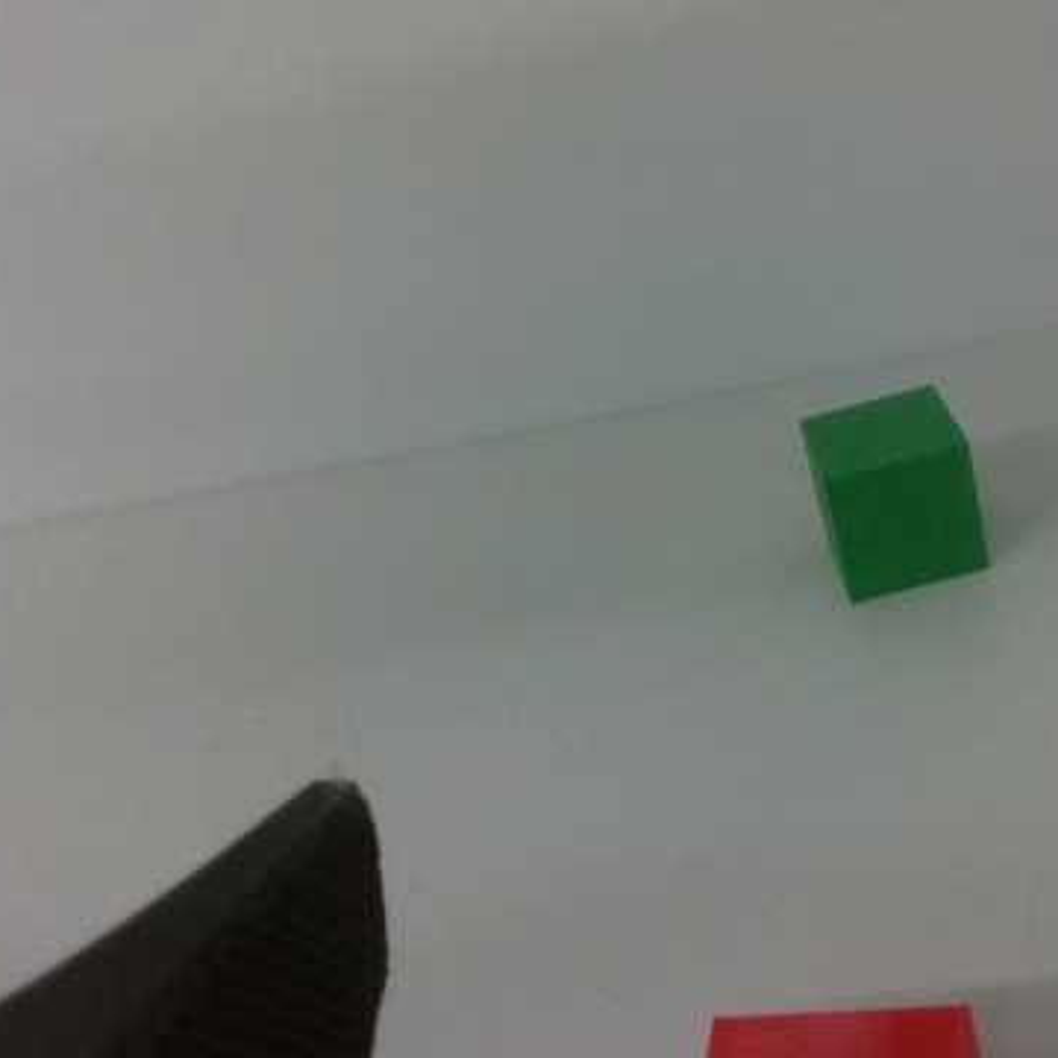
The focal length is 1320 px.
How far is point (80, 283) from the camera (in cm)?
62.8
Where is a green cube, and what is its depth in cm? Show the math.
Location: (886, 445)
Endpoints: (874, 400), (923, 584)
Apparent size = sqrt((923 - 874)^2 + (584 - 400)^2) = 190 px
Real size ≈ 6.6 cm
Depth = focal length * real size / apparent size = 1320 * 6.6 / 190 = 45.9 cm
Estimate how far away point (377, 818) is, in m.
0.42
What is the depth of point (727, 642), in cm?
45.6
